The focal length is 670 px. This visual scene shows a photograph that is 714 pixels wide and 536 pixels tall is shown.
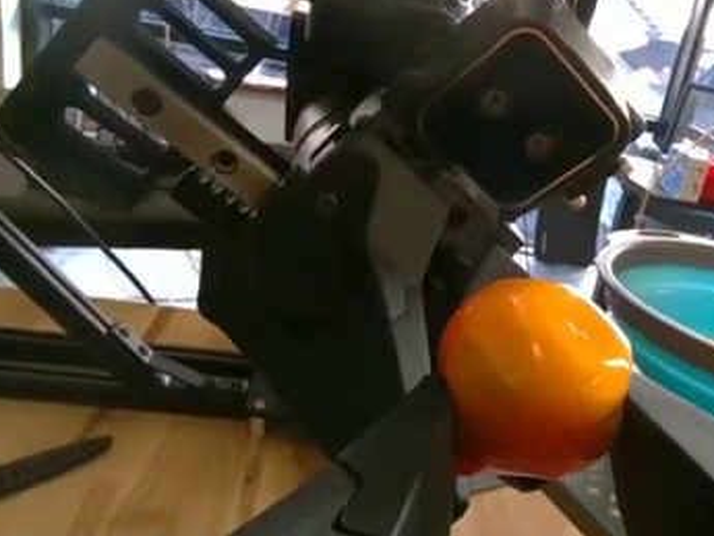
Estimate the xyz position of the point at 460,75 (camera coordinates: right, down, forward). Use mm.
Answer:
(27, -49, 170)

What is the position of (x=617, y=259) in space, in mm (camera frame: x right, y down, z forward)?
(153, -5, 375)

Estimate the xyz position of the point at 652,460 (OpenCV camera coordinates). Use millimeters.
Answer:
(37, 24, 78)

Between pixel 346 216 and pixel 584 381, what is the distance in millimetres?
81

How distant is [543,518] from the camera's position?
0.470m

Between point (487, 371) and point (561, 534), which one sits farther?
point (561, 534)

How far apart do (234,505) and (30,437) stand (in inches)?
6.09

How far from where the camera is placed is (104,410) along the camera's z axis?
54.1 centimetres

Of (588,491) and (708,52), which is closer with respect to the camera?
(588,491)

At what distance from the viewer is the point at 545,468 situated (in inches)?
3.55

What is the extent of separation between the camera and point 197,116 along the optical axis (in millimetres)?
161

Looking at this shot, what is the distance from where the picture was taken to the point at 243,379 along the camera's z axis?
1.832ft

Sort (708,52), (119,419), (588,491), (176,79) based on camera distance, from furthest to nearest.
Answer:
(708,52), (119,419), (588,491), (176,79)

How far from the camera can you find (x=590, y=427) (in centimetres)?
8.6

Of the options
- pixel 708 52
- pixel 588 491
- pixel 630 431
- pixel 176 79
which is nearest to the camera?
pixel 630 431

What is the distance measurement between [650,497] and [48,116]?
5.86 inches

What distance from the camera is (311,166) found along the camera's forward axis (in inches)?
6.67

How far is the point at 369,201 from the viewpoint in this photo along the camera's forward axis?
0.500ft

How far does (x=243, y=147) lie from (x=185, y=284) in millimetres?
649

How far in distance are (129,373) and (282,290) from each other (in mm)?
411

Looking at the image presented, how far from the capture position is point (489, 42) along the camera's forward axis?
0.166 meters

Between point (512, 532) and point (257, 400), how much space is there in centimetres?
21.5

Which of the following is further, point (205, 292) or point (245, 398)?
point (245, 398)
